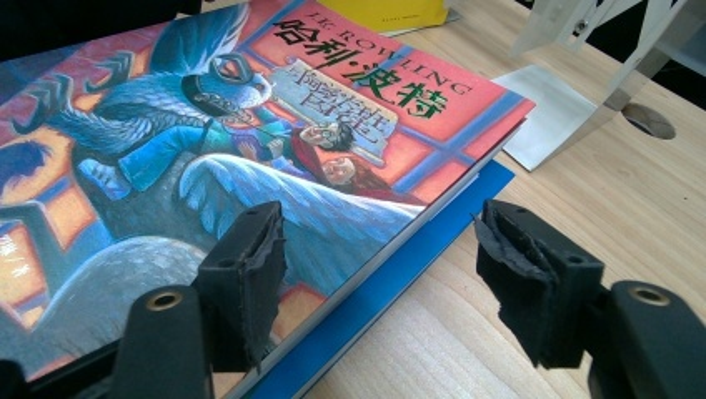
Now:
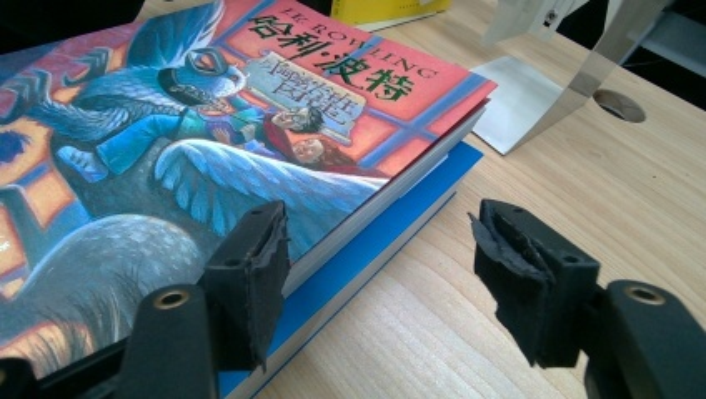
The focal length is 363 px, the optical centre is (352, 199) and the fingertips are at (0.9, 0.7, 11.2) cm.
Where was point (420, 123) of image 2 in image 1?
[456, 145]
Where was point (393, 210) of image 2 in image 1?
[424, 234]
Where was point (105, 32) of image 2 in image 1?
[128, 34]
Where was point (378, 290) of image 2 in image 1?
[402, 314]
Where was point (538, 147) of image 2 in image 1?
[565, 163]
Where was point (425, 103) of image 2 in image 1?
[460, 123]
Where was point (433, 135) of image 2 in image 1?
[470, 158]
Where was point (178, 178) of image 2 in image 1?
[204, 197]
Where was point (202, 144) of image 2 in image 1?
[227, 160]
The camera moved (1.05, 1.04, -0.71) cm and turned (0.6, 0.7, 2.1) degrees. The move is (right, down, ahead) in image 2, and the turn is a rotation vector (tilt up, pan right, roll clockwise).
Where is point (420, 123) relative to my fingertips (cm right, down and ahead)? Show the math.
In image 1: (456, 145)
Lens distortion: small
With the camera's turn undone = (456, 145) rotated by (-0.6, -0.7, -2.1) degrees = (449, 145)
Shift in x = 449 - 420 = 29 px
Pixels from centre = 449 - 352 = 97 px
Depth = (focal length * move right - pixels from centre * move ahead) / shift = (363 * 1.05 - 97 * (-0.71)) / 29 = (381.15 - (-68.87)) / 29 = 450.02 / 29 = 15.5 cm
Right of the camera = (x - centre x) * depth / focal length = (420 - 352) * 15.5 / 363 = 2.9 cm
Down from the camera = (y - centre y) * depth / focal length = (123 - 199) * 15.5 / 363 = -3.2 cm
Offset = (right, down, depth) - fingertips = (2.9, -3.2, 15.5) - (0.9, 0.7, 11.2) = (2.0, -3.9, 4.3) cm
Between the fingers? no
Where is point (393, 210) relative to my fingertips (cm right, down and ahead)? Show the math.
In image 1: (424, 234)
Lens distortion: small
With the camera's turn undone = (424, 234) rotated by (-0.6, -0.7, -2.1) degrees = (421, 235)
Shift in x = 421 - 393 = 28 px
Pixels from centre = 421 - 352 = 69 px
Depth = (focal length * move right - pixels from centre * move ahead) / shift = (363 * 1.05 - 69 * (-0.71)) / 28 = (381.15 - (-48.99)) / 28 = 430.14 / 28 = 15.4 cm
Right of the camera = (x - centre x) * depth / focal length = (393 - 352) * 15.4 / 363 = 1.7 cm
Down from the camera = (y - centre y) * depth / focal length = (210 - 199) * 15.4 / 363 = 0.5 cm
Offset = (right, down, depth) - fingertips = (1.7, 0.5, 15.4) - (0.9, 0.7, 11.2) = (0.8, -0.2, 4.2) cm
Between the fingers? no
